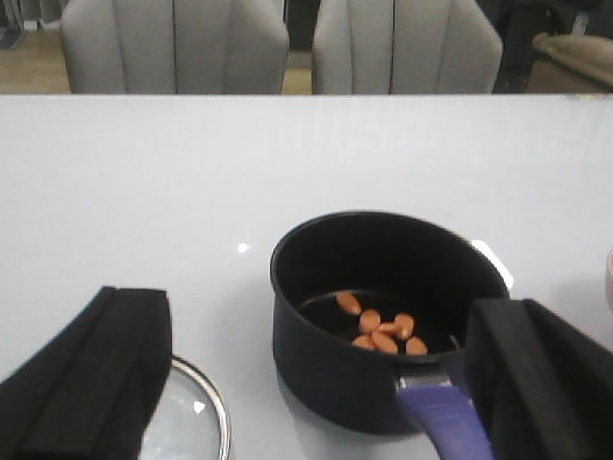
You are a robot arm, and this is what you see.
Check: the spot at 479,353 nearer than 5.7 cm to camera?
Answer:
no
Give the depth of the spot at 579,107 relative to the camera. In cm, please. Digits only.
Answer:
99.9
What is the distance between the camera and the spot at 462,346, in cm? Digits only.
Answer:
44.5
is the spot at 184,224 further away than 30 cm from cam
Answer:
yes
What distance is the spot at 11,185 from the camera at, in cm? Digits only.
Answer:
62.9
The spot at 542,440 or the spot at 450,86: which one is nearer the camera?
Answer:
spot at 542,440
